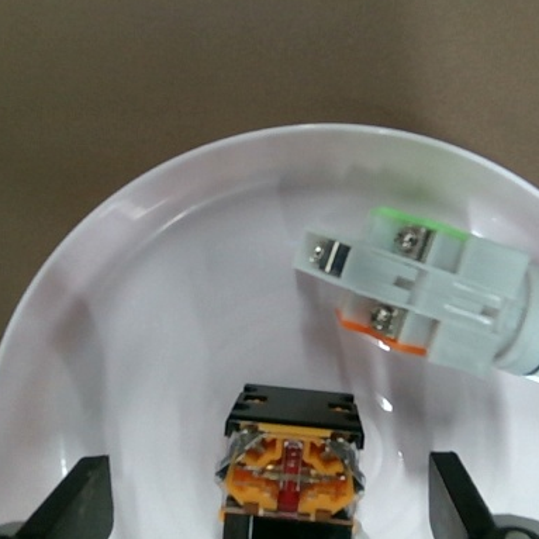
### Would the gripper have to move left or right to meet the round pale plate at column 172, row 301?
left

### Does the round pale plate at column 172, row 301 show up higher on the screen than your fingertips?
yes

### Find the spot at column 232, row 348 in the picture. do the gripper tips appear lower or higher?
lower

